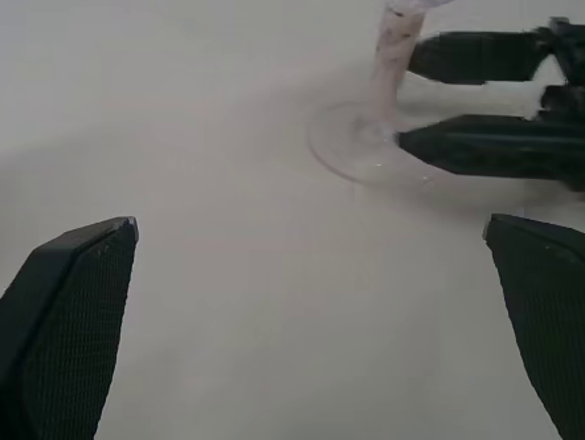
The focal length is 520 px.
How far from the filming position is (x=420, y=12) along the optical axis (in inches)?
7.96

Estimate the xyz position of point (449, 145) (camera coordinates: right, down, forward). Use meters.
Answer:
(0.064, -0.031, 0.217)

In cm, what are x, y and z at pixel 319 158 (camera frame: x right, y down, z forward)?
(1.4, -3.2, 27.2)

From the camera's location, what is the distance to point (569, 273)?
7.8cm

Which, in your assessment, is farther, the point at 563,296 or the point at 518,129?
the point at 518,129

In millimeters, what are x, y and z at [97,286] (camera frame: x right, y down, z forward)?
(-30, 10, 80)

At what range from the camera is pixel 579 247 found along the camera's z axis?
0.079 m

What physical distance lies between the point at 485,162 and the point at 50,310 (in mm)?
193

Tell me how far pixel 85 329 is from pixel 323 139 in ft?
0.726

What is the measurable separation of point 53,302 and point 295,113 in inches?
9.64

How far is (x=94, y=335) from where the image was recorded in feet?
0.256

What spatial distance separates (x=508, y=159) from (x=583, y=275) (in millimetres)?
155

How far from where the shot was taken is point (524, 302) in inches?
3.60

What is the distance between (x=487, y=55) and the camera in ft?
0.890

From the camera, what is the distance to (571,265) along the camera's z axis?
77 mm

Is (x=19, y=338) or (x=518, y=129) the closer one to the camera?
(x=19, y=338)

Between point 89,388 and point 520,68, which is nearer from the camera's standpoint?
point 89,388

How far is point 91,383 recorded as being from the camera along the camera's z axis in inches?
3.01

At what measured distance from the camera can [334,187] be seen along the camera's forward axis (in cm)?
25.9

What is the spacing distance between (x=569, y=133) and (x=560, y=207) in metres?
0.064

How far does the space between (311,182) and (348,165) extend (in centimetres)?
2.4
